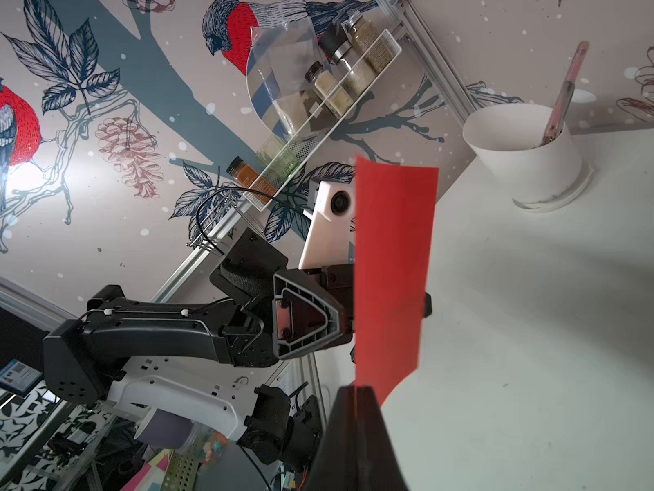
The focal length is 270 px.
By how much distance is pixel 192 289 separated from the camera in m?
0.745

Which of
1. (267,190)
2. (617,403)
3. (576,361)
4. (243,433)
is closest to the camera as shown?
(617,403)

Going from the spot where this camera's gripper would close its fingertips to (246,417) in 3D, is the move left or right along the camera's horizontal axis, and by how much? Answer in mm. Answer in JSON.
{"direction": "left", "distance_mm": 130}

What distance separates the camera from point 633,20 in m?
0.347

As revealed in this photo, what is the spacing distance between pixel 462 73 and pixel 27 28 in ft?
3.016

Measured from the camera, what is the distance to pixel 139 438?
71.6 cm

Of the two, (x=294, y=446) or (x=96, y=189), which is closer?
(x=294, y=446)

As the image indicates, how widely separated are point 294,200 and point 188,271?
305 mm

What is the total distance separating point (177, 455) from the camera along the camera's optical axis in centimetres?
81.0

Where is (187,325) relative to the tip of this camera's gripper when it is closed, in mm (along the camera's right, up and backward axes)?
(-167, -34, -237)

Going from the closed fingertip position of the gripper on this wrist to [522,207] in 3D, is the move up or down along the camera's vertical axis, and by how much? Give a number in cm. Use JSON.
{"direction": "up", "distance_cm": 11.3}

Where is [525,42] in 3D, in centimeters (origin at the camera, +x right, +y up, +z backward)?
(38.2, 36.5, -49.0)

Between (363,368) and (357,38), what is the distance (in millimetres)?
661

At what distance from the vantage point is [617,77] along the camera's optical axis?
1.328ft

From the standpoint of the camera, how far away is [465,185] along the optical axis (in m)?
0.663

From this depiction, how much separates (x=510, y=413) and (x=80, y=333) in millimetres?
506

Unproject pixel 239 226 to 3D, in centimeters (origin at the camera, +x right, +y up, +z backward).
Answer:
(-22.0, 4.6, -73.3)

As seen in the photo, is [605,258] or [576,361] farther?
[605,258]

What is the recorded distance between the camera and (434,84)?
714mm

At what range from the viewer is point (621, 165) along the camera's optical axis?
0.373 m

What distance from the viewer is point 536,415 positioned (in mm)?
287

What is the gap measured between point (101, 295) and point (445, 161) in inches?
31.46

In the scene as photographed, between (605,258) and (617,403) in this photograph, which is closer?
(617,403)

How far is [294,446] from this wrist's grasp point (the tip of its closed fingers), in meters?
0.478

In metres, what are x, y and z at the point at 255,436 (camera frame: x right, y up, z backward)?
(-0.106, -0.270, -0.434)

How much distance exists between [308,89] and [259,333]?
1.634 ft

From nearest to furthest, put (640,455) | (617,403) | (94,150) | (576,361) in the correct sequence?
(640,455)
(617,403)
(576,361)
(94,150)
